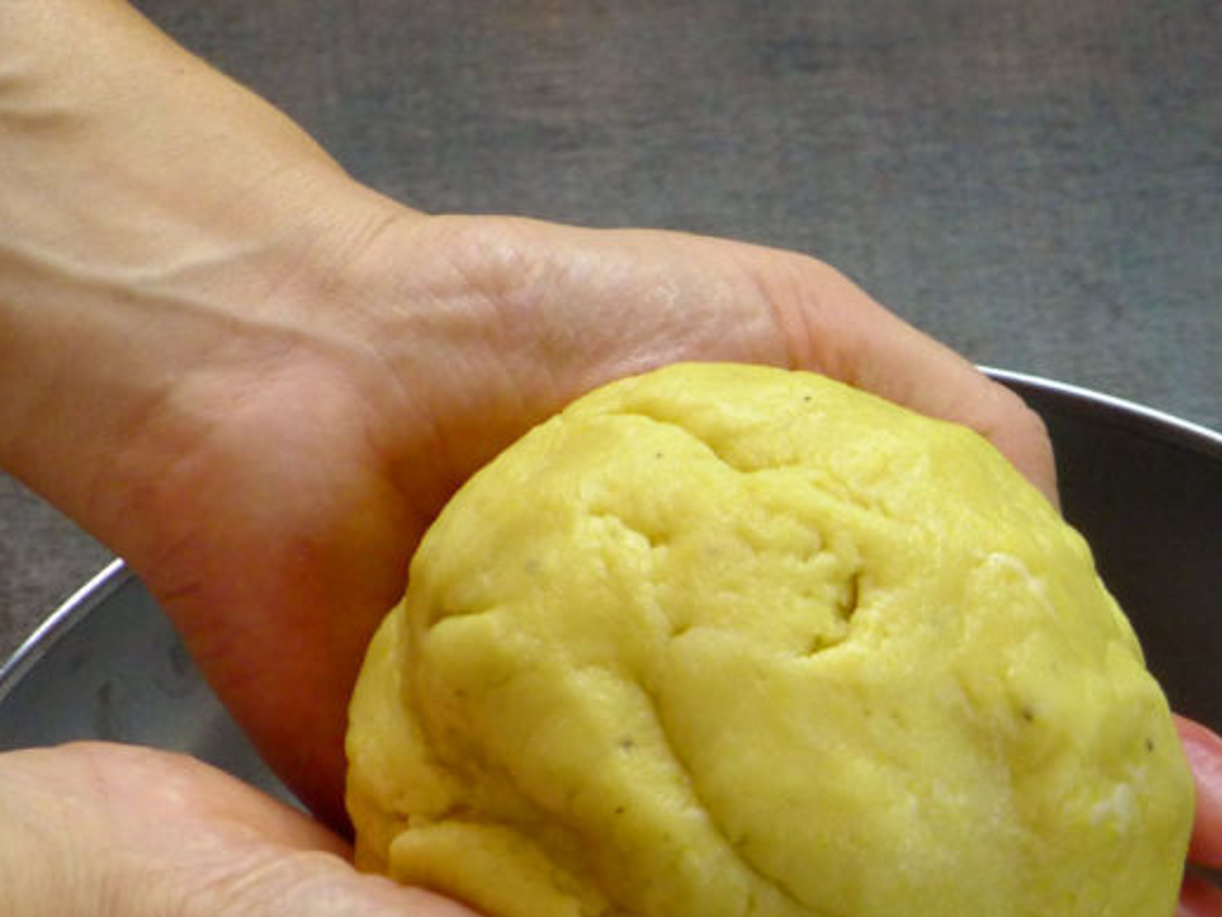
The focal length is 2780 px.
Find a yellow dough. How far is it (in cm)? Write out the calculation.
Pixel: (774, 712)
Endpoints: (405, 599), (1185, 840)
Size in pixels = sqrt((1185 - 405)^2 + (840 - 599)^2) = 816 px
Actual size ≈ 12.5 cm
Depth = focal length * actual size / size in pixels = 2780 * 12.5 / 816 = 42.6 cm
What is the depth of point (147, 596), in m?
0.52
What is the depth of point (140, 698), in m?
0.53
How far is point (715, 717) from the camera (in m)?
0.42
